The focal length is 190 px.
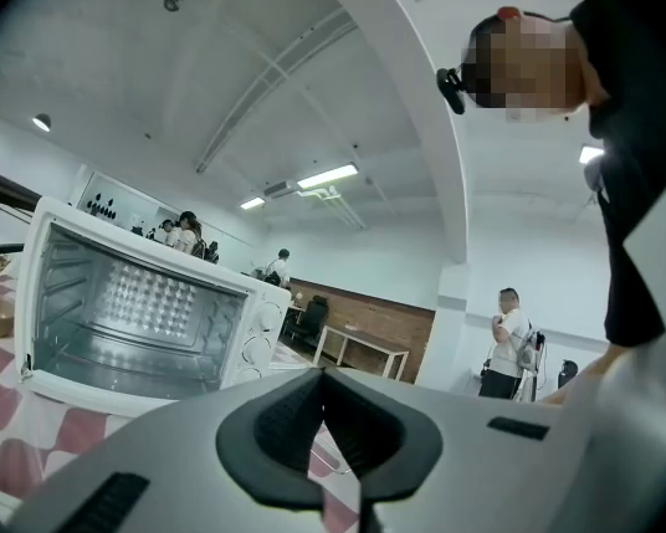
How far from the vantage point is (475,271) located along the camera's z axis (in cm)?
246.1

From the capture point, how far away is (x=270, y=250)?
5855mm

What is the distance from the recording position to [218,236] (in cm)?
512.6

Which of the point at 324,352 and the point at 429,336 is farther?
the point at 324,352

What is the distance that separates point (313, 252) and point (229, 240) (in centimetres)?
285.4

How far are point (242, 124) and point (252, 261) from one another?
4.153 metres

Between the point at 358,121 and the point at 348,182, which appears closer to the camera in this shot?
the point at 358,121

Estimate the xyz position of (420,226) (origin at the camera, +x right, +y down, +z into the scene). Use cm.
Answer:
(160.0, -73.9, 328.0)

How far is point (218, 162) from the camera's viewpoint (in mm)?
3950

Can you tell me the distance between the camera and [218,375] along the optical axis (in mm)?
280

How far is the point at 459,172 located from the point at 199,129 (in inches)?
184.46

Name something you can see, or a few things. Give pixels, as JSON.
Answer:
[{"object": "oven", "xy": [137, 311]}]

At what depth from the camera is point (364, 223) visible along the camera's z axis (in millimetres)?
3817

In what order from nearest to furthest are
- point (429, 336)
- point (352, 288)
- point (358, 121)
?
point (358, 121), point (429, 336), point (352, 288)

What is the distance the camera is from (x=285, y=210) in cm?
514.1

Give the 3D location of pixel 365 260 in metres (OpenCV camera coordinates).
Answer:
(0.657, -0.128, 3.731)

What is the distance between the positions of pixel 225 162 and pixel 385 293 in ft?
15.546

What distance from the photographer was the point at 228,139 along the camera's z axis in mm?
2951
